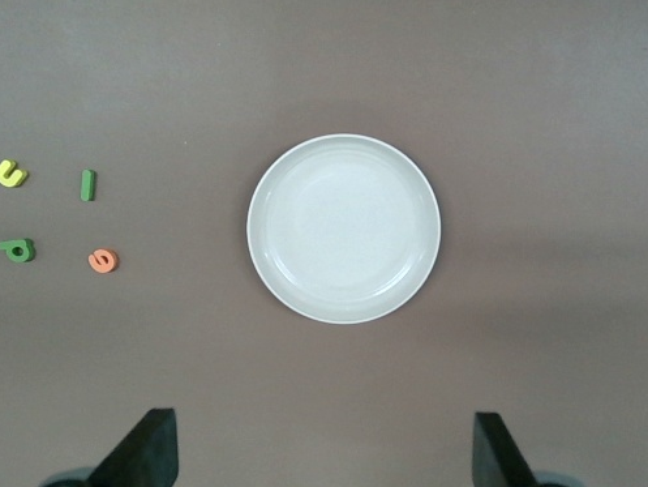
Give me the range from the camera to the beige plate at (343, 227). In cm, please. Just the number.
53.8
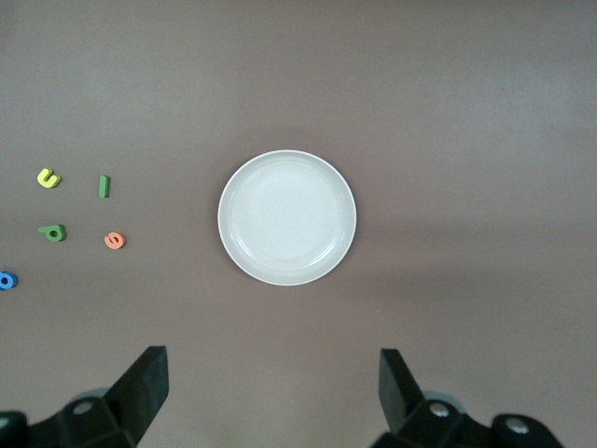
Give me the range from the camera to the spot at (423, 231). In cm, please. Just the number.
55.0
